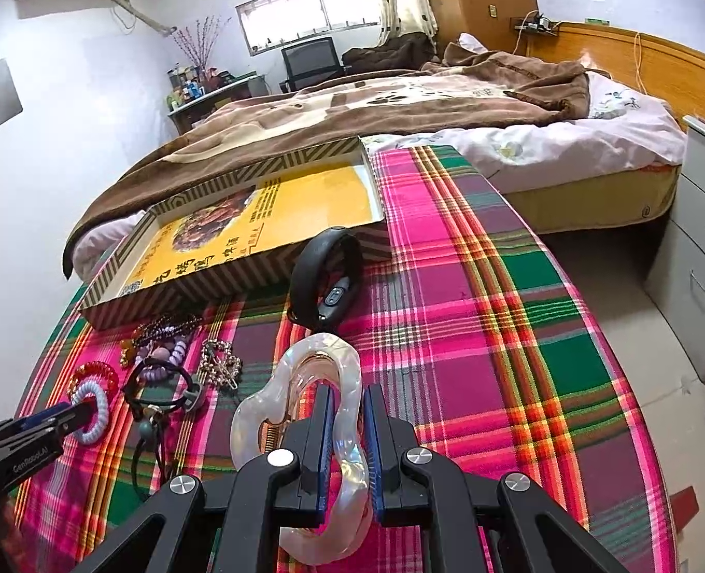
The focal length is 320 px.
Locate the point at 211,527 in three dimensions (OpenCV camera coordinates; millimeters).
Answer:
(-36, 60, 58)

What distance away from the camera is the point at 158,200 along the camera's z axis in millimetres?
653

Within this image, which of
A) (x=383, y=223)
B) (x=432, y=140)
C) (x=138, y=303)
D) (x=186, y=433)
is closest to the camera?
(x=186, y=433)

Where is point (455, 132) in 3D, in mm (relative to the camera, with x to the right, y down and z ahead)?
(209, -318, 575)

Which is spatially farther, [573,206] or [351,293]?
[573,206]

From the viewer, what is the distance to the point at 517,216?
0.247m

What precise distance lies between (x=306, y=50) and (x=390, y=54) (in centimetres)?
69.4

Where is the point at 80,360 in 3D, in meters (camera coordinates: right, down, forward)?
(-0.289, 0.070, 0.240)

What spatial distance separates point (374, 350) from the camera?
18.0 centimetres

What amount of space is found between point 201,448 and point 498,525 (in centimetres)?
15.9

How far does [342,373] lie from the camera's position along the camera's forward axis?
117mm

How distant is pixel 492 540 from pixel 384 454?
0.127ft

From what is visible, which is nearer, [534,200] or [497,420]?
[497,420]

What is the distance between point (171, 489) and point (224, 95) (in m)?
2.786

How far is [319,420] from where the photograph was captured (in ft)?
0.306

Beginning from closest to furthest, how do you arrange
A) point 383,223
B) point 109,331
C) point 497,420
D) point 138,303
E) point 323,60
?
point 497,420
point 383,223
point 138,303
point 109,331
point 323,60

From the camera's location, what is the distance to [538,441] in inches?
4.66

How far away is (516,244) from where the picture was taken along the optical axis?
0.725 feet

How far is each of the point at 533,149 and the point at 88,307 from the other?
763 mm

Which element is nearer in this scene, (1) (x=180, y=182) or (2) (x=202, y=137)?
(1) (x=180, y=182)

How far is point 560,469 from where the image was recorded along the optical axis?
0.343ft

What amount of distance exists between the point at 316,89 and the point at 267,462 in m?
1.914

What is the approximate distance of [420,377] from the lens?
160mm
